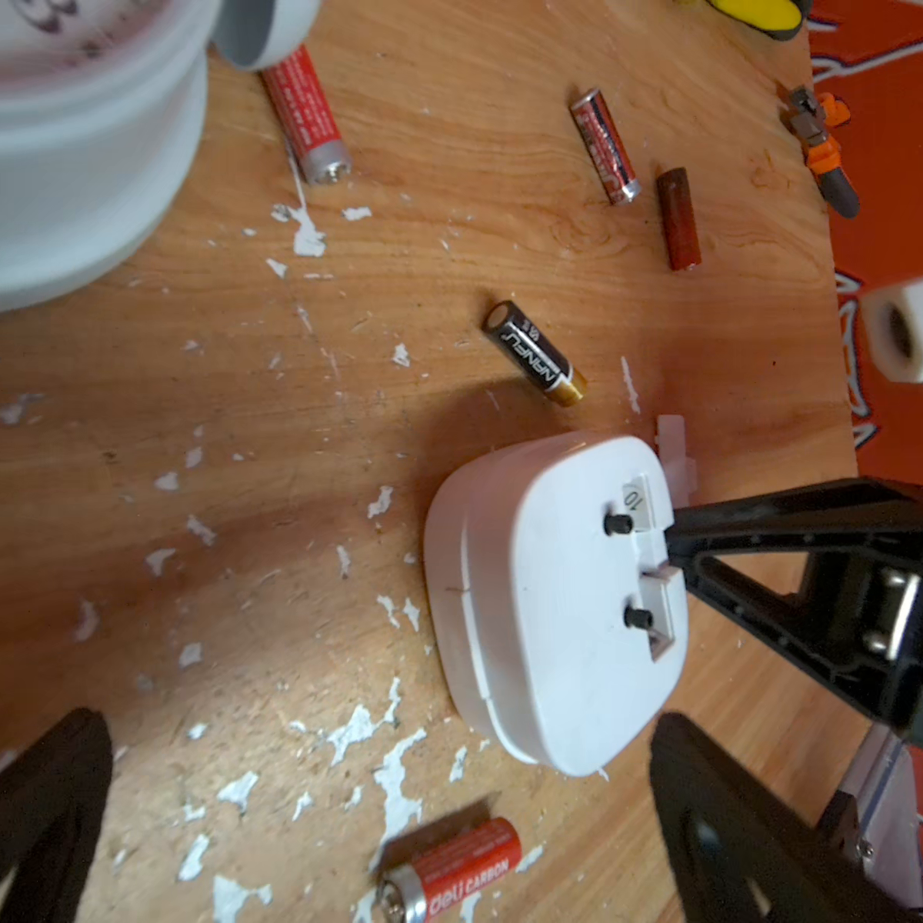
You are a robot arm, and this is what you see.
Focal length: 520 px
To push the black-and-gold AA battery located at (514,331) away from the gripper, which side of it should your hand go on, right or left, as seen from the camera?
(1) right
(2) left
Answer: 2
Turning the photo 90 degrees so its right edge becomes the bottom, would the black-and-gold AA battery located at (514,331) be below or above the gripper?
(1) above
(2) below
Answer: 2
